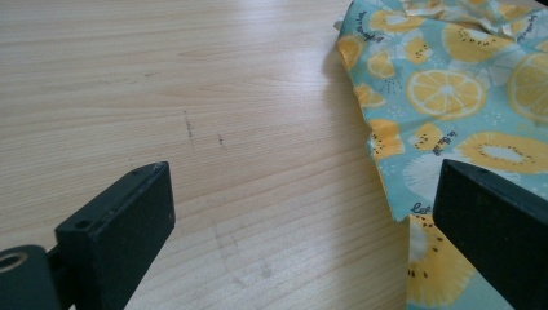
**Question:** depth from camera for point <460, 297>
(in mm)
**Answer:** 123 millimeters

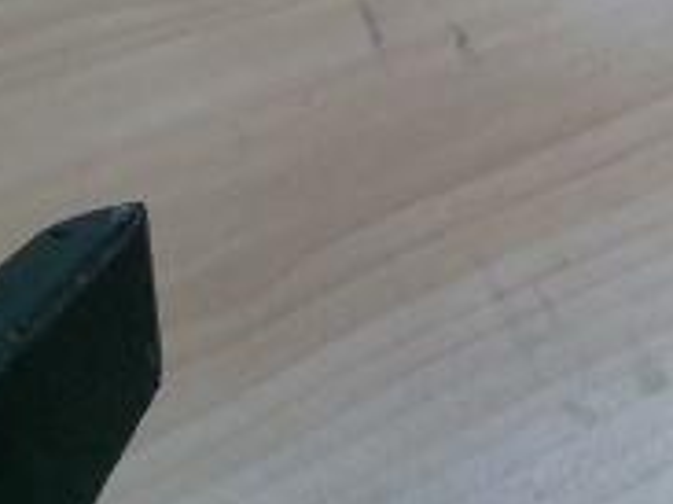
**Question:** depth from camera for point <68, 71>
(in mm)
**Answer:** 235 millimeters

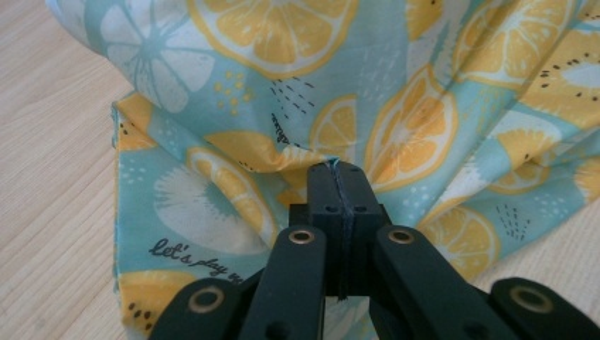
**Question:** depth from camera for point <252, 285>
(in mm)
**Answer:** 67 millimeters

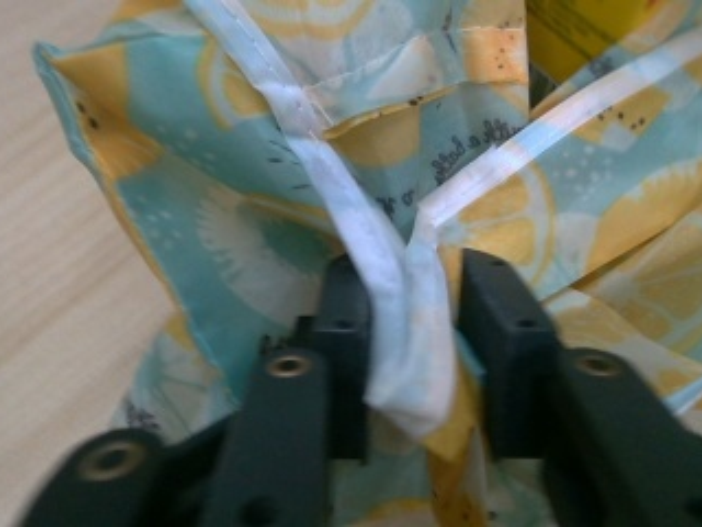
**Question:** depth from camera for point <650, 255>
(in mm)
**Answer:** 110 millimeters

